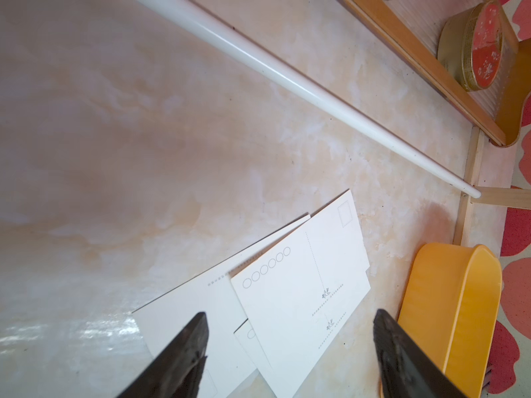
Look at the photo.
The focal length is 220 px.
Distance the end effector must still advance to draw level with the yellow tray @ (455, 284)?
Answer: about 0.123m
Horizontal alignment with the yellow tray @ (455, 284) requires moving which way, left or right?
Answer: right
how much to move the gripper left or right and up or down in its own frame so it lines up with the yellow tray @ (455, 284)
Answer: right 0.192m, then down 0.113m
